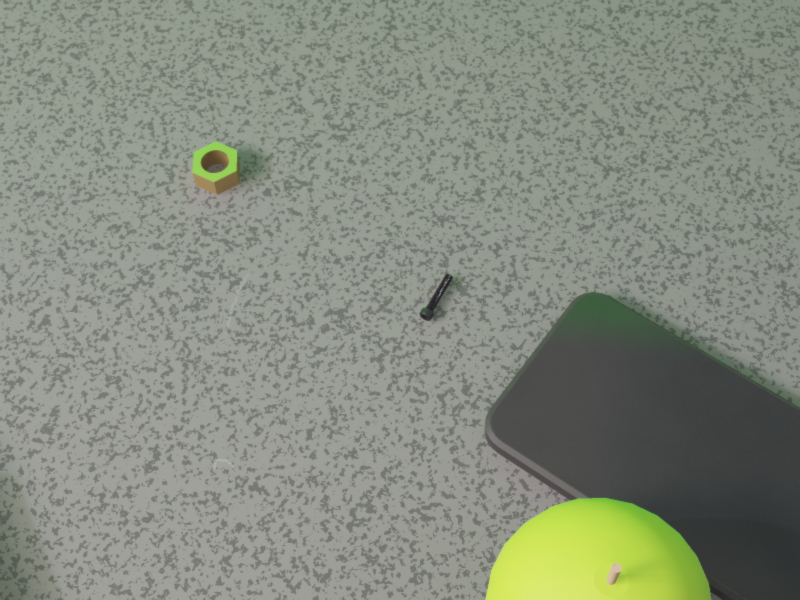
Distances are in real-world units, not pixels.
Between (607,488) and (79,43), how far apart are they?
0.274 metres

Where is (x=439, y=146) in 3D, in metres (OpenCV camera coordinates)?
(0.015, -0.058, 0.462)

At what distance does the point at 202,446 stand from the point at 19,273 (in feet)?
0.320

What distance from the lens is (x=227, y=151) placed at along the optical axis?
1.482ft

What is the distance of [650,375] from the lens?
403mm

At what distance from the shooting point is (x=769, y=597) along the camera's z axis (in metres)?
0.365

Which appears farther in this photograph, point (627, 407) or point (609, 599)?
point (627, 407)

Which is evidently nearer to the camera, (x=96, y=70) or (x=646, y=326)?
(x=646, y=326)

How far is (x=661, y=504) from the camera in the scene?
0.380 m

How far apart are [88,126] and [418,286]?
14.5 cm

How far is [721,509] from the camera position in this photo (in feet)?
1.243

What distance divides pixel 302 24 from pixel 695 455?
233 mm

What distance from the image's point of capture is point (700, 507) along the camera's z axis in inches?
14.94

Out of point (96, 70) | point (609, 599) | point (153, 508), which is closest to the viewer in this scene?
point (609, 599)

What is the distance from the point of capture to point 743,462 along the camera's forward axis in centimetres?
38.7

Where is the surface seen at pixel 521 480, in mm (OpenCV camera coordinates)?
(39, 58, 394)

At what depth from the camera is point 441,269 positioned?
1.425 ft

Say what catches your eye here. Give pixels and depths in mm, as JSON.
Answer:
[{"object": "nut", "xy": [213, 158], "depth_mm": 456}]
